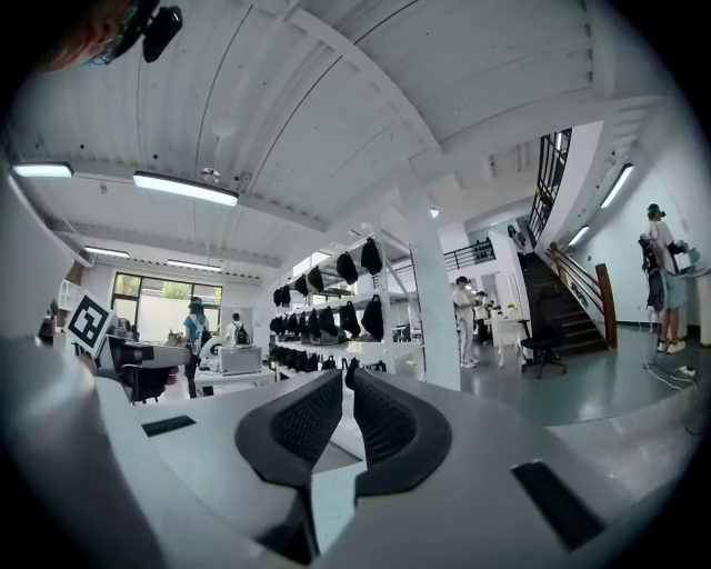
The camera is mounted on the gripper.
Q: Quick one: depth of the spot at (x=222, y=369)? No need to be exact.
A: 1.3 m
Q: Would you say the spot at (x=351, y=441) is behind the spot at (x=311, y=202), depth-wise, from the camera's view?
A: No
Q: Which object lies further away from the lens, the spot at (x=418, y=215) or the spot at (x=221, y=233)?
A: The spot at (x=221, y=233)
